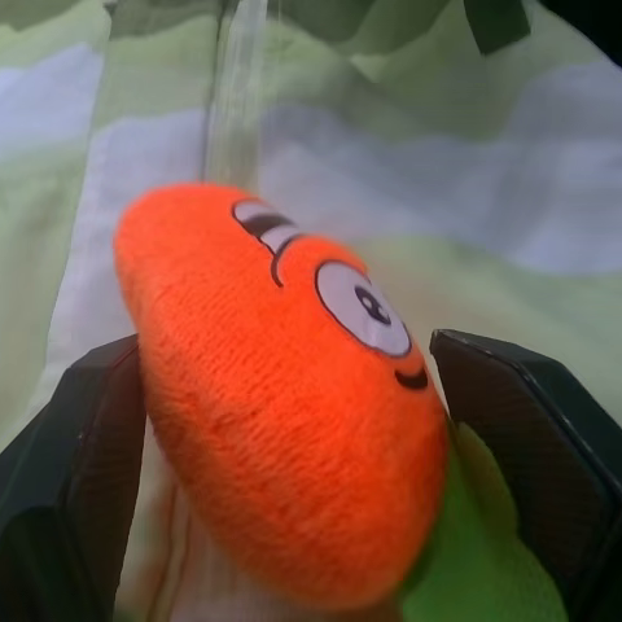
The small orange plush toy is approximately 5.0cm in width.
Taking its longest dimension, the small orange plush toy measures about 8.7cm.
